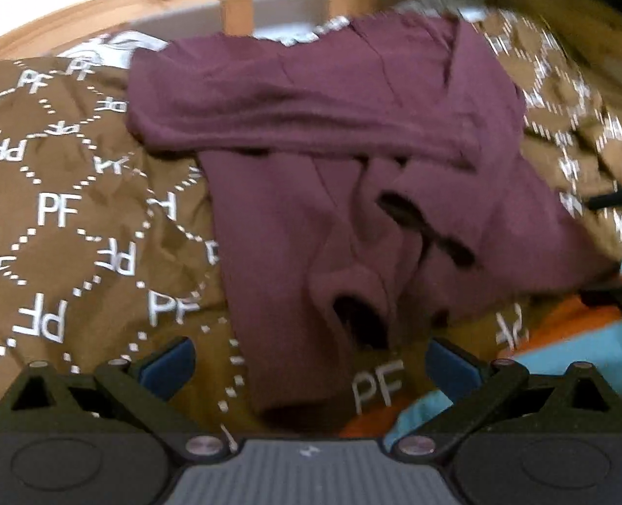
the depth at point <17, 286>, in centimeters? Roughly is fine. roughly 16 cm
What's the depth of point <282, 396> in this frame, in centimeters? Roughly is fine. roughly 17 cm
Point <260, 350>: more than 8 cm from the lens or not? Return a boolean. true
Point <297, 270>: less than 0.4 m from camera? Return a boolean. true
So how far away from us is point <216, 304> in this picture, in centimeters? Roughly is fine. roughly 22 cm
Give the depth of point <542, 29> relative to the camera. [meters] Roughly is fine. roughly 0.41 m
